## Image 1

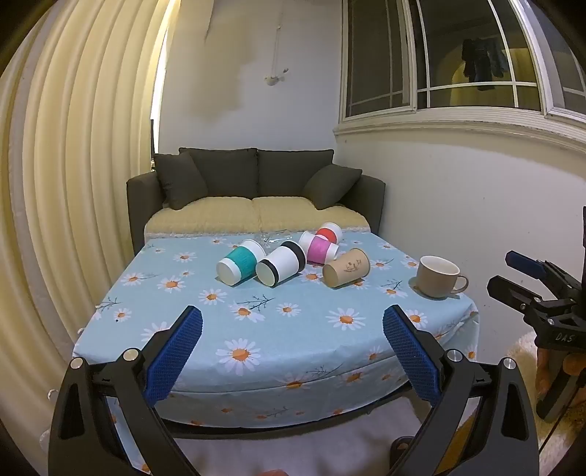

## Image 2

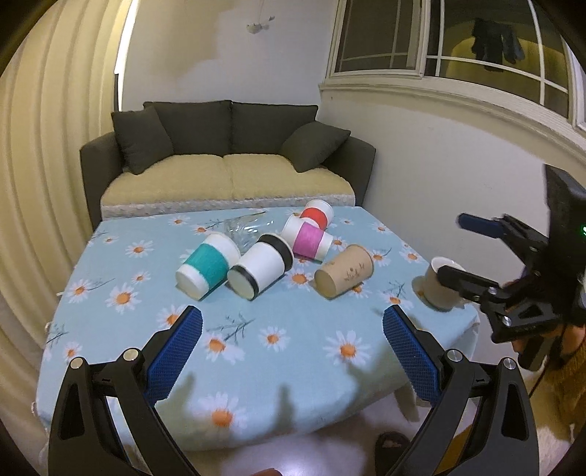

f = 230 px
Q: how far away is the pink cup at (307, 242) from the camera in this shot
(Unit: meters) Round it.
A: approximately 0.42 metres
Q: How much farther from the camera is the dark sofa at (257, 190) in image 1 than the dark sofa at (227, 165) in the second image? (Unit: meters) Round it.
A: 0.47 metres
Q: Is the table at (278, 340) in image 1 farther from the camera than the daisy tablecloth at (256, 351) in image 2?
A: yes
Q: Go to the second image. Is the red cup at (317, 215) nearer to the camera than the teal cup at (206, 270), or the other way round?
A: the teal cup
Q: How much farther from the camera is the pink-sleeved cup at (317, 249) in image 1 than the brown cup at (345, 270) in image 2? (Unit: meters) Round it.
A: 0.19 metres
